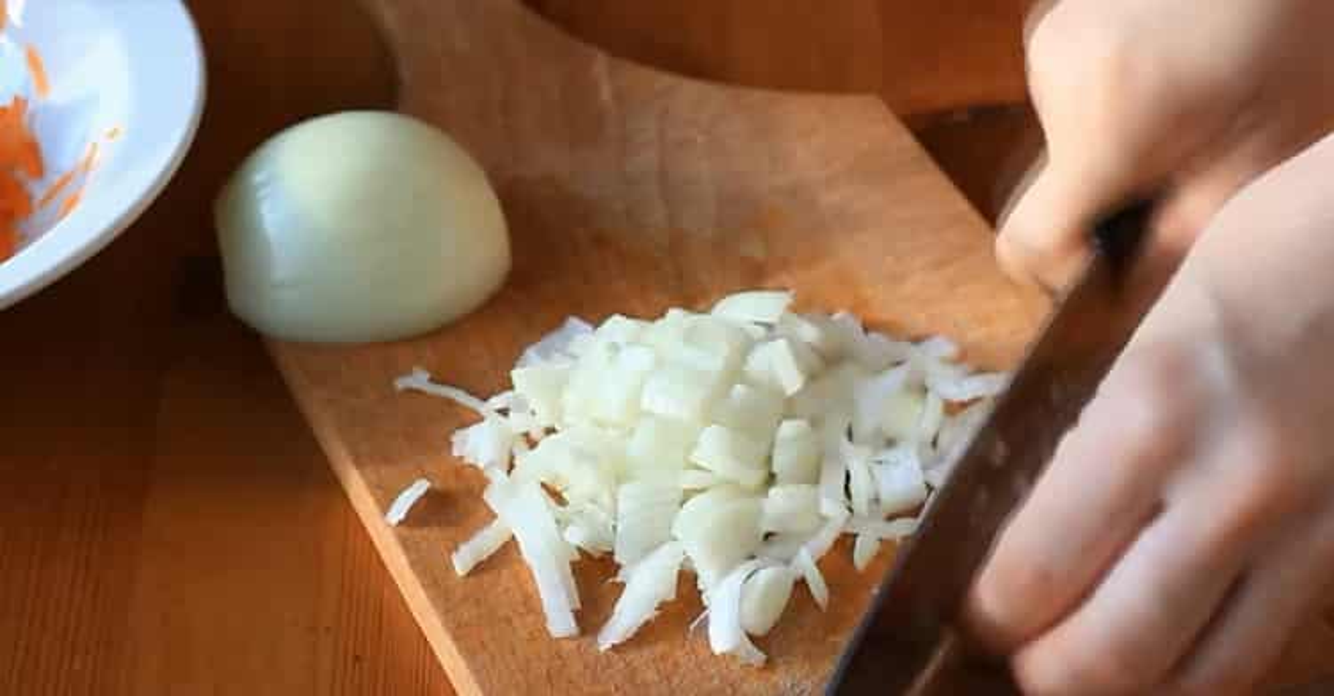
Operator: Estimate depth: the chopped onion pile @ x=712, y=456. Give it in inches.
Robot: 23.5 in.
